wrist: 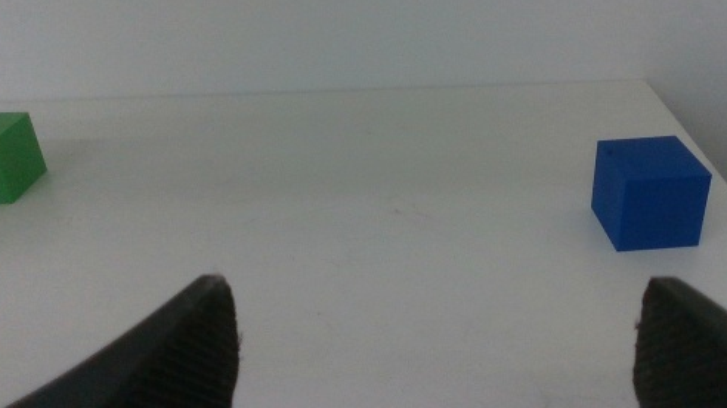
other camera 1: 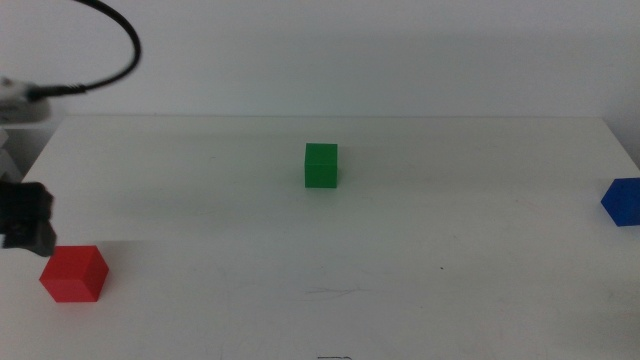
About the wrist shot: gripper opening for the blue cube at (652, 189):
69 millimetres
